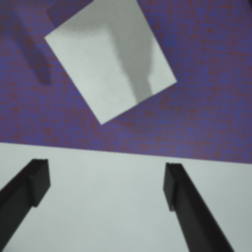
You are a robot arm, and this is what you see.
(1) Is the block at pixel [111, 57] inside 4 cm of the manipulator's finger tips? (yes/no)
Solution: No.
